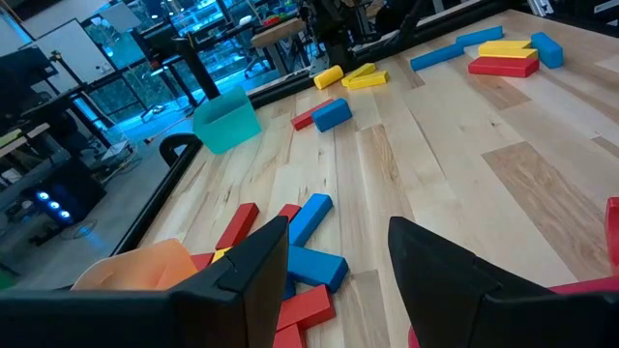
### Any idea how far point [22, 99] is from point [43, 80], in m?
They're about 0.364m apart.

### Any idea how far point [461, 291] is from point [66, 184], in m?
They're about 4.040m apart.

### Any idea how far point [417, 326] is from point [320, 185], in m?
They're about 0.331m apart.

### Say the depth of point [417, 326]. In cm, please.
It's roughly 8.4cm from the lens.

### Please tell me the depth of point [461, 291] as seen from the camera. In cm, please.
Estimated at 6.3cm.

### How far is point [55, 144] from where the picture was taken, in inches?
137.8in or so.

